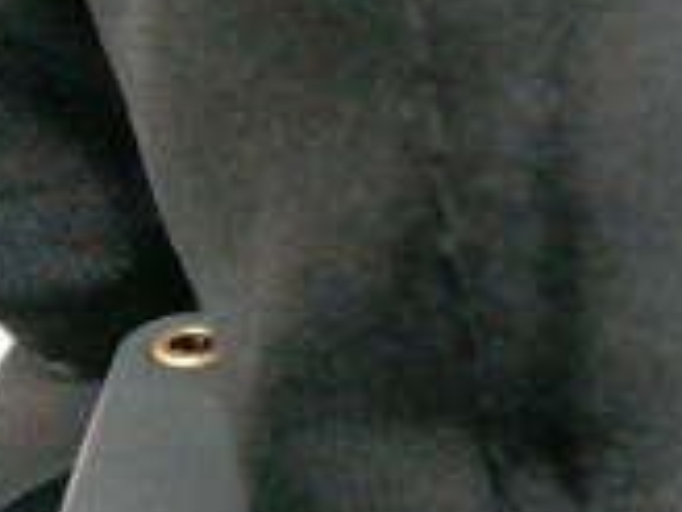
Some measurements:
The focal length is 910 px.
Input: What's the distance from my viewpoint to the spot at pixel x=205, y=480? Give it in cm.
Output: 7.1 cm
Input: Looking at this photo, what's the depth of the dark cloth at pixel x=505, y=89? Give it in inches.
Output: 2.0 in
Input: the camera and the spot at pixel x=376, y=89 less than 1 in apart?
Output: no
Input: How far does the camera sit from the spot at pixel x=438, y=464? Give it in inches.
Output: 2.4 in
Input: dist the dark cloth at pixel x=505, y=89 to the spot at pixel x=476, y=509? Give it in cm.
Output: 2.8 cm
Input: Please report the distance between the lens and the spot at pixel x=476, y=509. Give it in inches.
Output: 2.4 in
